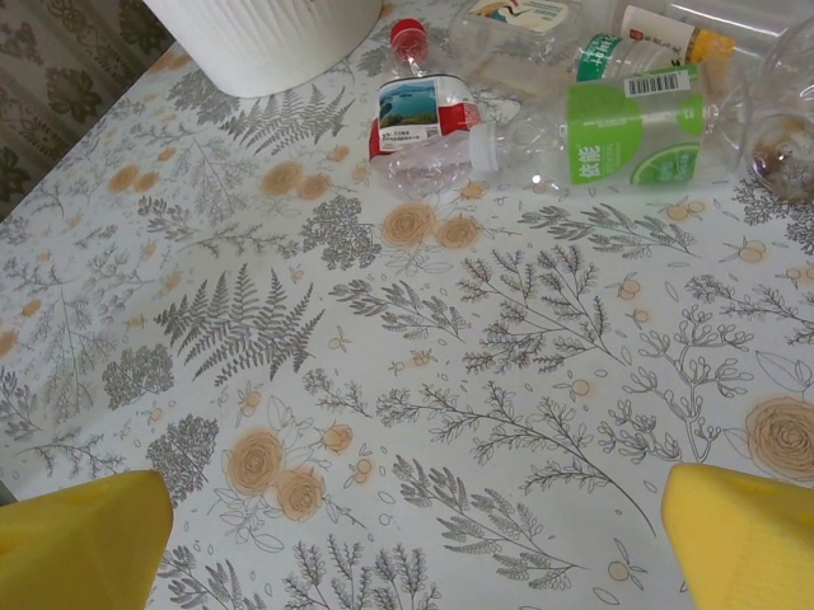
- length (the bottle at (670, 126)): 22.5 cm
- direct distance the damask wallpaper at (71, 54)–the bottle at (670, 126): 72.6 cm
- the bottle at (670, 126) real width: 5.8 cm
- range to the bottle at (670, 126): 27.5 cm
